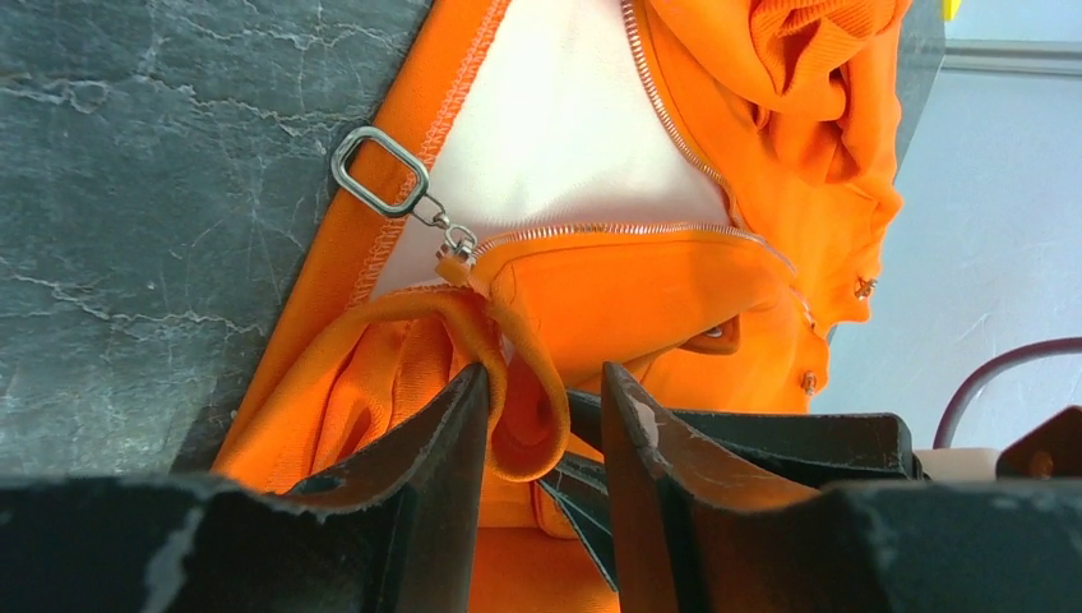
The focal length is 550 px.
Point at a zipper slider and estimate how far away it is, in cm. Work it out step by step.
Pixel: (456, 264)
Edges: (343, 140), (473, 256)
Size in the image = √((473 − 343)² + (256 − 140)²) = 174 px
Actual size ≈ 5.0 cm
Distance = focal length × actual size / size in the image = 550 × 5.0 / 174 = 15.8 cm
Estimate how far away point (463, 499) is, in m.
0.106
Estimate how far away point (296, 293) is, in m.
0.141
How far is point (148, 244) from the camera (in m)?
0.116
